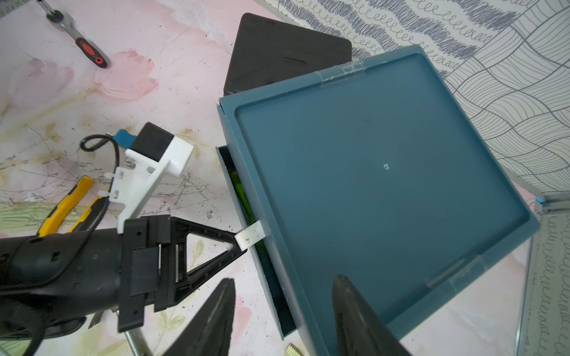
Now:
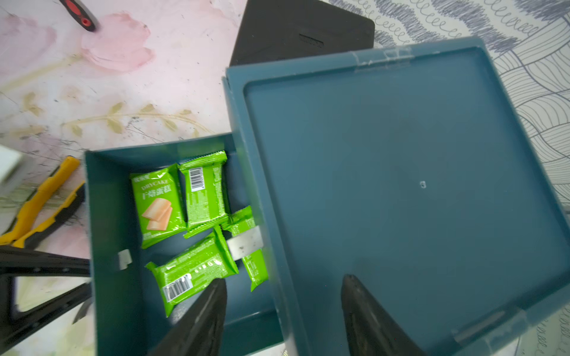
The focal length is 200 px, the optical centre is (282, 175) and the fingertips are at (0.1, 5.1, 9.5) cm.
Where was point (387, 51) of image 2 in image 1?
[344, 67]
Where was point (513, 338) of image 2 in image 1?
[474, 277]
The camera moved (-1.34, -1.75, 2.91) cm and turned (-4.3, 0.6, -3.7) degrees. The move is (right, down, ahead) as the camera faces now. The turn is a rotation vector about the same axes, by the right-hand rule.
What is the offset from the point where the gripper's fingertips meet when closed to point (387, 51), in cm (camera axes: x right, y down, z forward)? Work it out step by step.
Same point in image 1: (344, 67)
Lens distortion: small
Without the rotation = (344, 67) rotated by (4.3, -0.6, 3.7) degrees = (352, 52)
Shift in x = 352 − 387 = -35 px
Pixels from centre = 352 − 282 = 70 px
Depth = (focal length × move right − pixels from centre × move ahead) / shift = (200 × (-1.34) − 70 × 2.91) / (-35) = (-268 − 203.7) / (-35) = -471.7 / (-35) = 13.5 cm
Right of the camera ≈ 7.1 cm
Down from the camera ≈ -7.8 cm
From the fingertips = (right, down, depth) − fingertips = (7.1, -7.8, 13.5) − (0.1, 5.1, 9.5) = (7.0, -12.9, 4.0) cm
Between the fingers? no
